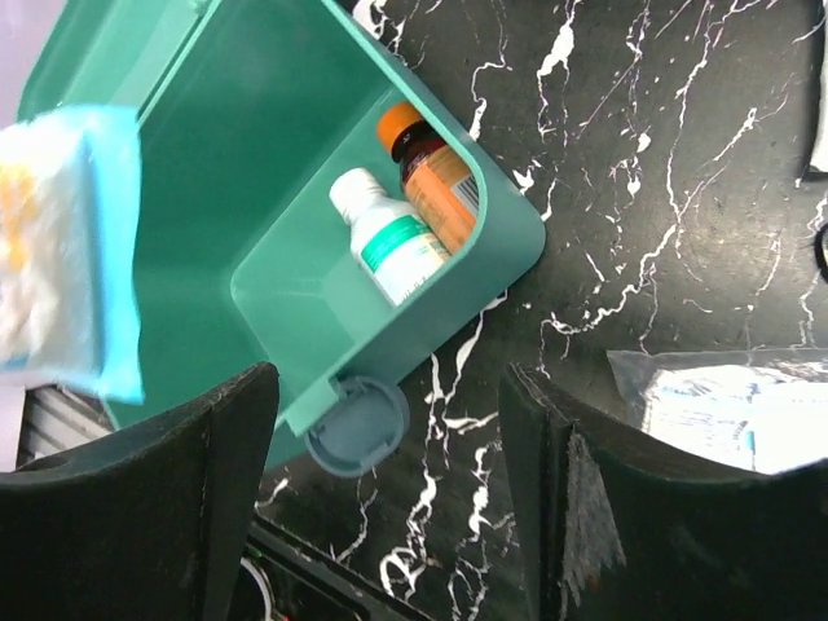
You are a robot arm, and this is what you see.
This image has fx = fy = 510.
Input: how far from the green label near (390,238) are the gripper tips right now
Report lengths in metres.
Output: Looks like 0.133 metres.
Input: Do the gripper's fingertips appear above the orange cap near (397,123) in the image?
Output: No.
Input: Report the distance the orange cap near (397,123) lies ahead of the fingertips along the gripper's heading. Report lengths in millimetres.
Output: Around 169 millimetres to go.
